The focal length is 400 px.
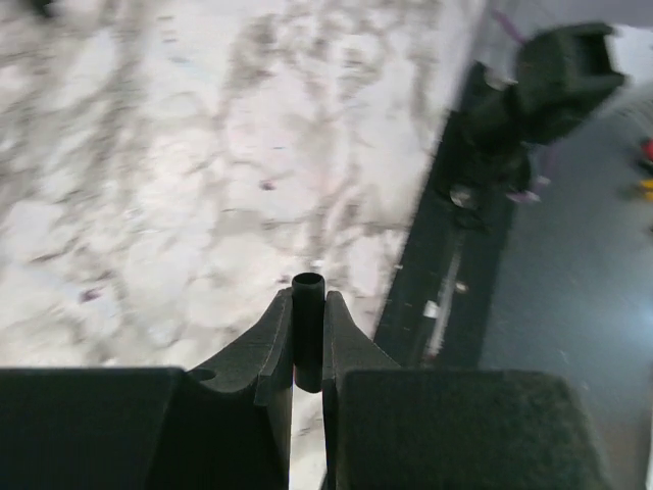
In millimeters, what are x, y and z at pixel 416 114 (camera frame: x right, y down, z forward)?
(94, -146, 431)

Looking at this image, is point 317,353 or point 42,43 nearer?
point 317,353

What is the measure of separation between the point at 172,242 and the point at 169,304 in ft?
0.147

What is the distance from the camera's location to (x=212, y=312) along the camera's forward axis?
0.292m

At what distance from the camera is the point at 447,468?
3.0 cm

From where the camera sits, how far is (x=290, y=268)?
0.327m

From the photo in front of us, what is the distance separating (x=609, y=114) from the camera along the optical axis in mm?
628

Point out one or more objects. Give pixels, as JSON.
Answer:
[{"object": "short black open-ended tube", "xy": [309, 331]}]

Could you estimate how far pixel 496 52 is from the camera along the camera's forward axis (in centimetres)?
52.0

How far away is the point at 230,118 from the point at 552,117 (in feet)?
0.927

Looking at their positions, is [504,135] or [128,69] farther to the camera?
[504,135]

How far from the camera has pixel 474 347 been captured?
1.308 feet

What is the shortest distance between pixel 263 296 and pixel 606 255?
19.30 inches

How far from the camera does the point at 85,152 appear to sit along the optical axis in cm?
27.3

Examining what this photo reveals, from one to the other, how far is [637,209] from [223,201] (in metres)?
0.629

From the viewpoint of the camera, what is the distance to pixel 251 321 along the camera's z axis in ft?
0.997

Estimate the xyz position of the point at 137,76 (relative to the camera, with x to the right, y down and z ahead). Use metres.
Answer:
(-0.146, -0.132, 0.300)

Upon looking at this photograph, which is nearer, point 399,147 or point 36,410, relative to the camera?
point 36,410
